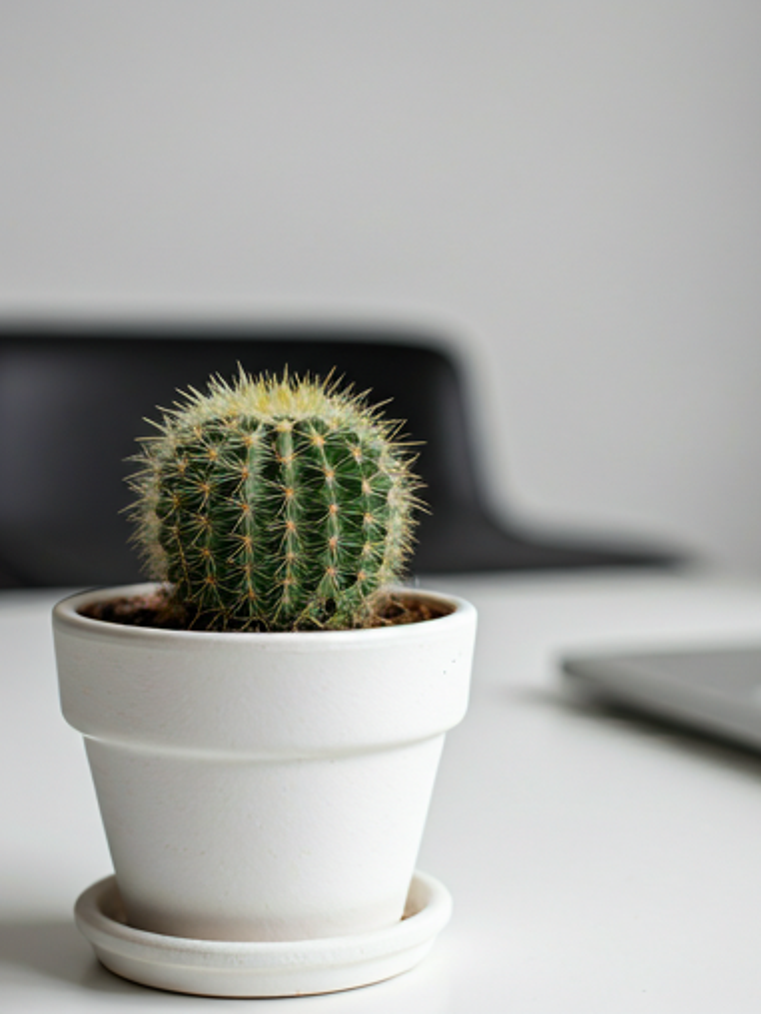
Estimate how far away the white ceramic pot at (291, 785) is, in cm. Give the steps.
Edge pixels: (58, 693), (469, 693)
Physical size: about 8.7 cm
Apparent size = 469 - 58 = 411 px
Focal length: about 2610 px
Depth = focal length * physical size / apparent size = 2610 * 8.7 / 411 = 55.2 cm
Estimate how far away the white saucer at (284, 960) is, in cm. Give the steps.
Edge pixels: (75, 922), (451, 917)
Physical size: about 7.9 cm
Apparent size = sqrt((451 - 75)^2 + (922 - 917)^2) = 376 px
Depth = focal length * physical size / apparent size = 2610 * 7.9 / 376 = 54.8 cm
